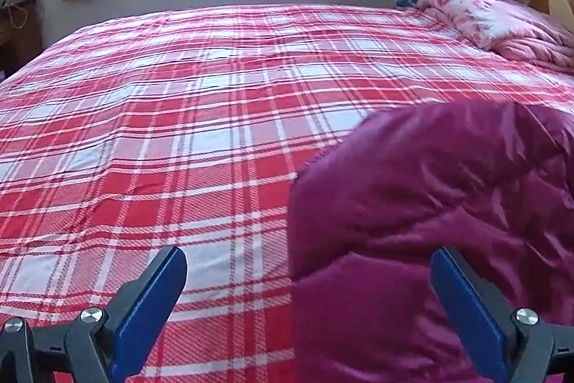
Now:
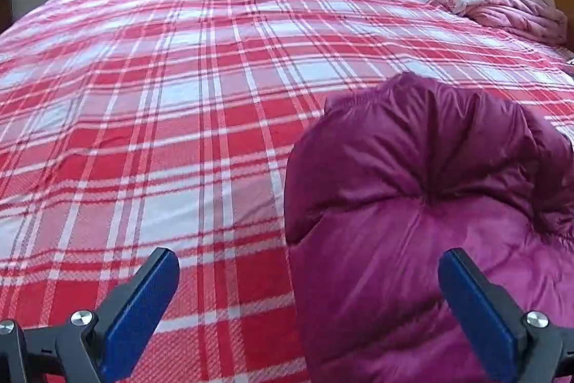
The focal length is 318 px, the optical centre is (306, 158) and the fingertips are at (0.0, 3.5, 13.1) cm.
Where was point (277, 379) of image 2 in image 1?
out of view
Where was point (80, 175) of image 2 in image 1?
[114, 221]
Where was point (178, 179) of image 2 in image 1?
[210, 230]
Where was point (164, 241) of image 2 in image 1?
[197, 290]
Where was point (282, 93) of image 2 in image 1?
[310, 144]
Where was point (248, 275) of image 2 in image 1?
[275, 326]
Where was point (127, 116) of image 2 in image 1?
[160, 163]
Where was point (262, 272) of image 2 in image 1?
[288, 323]
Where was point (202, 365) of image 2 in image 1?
out of view
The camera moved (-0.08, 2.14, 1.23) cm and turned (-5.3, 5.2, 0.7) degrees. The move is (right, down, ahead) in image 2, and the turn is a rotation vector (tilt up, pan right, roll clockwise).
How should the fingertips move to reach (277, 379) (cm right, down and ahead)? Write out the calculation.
Match in image 1: out of view, so can't triangulate
Depth by eye ~ 13.6 cm
Right of the camera ~ -1.5 cm
Down from the camera ~ 11.5 cm
Offset = (right, down, depth) - fingertips = (-1.5, 11.5, 13.6) - (0.0, 3.5, 13.1) = (-1.5, 8.0, 0.5) cm
Would closing now pinch that exact spot? no
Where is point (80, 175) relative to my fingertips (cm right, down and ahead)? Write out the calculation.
Match in image 1: (114, 221)
Lens distortion: too large to triangulate
Depth by eye ~ 22.2 cm
Right of the camera ~ -19.4 cm
Down from the camera ~ 1.5 cm
Offset = (right, down, depth) - fingertips = (-19.4, 1.5, 22.2) - (0.0, 3.5, 13.1) = (-19.4, -2.0, 9.1) cm
Would closing now pinch that exact spot? no
